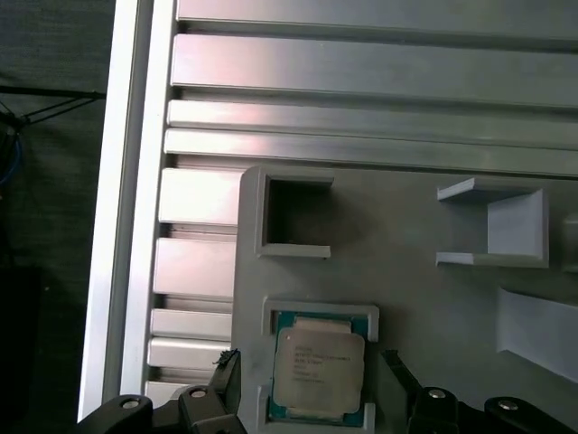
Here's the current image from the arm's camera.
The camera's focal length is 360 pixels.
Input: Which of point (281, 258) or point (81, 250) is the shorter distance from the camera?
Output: point (281, 258)
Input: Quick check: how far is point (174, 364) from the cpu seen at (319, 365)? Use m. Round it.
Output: 0.08
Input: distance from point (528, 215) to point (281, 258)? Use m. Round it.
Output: 0.12
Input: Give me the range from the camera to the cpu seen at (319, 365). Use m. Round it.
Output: 0.17
